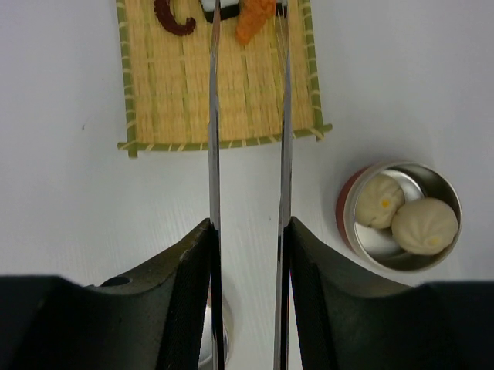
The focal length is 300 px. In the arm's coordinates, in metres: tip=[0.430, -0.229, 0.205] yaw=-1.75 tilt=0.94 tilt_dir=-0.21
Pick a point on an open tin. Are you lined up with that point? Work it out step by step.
Open tin: pixel (345, 213)
Going straight down, the gripper lands at: (243, 212)
Error right in the image ~ 0.102 m
Error up in the image ~ 0.000 m
Image right, in the arm's axes = (cos(yaw), sin(yaw)) = (cos(-1.75), sin(-1.75)) = (-0.178, -0.984)
Image up, in the arm's axes = (-sin(yaw), cos(yaw)) = (0.984, -0.178)
Move = error right * image right + error up * image up = 0.102 * (-0.178, -0.984) + 0.000 * (0.984, -0.178) = (-0.018, -0.100) m
Target = tip + move = (0.430, -0.229) + (-0.018, -0.100) = (0.412, -0.329) m
Length of the move = sqrt((-0.018)**2 + (-0.100)**2) = 0.102 m
Lined up (within 0.02 m)? 0.102 >= 0.02, so no
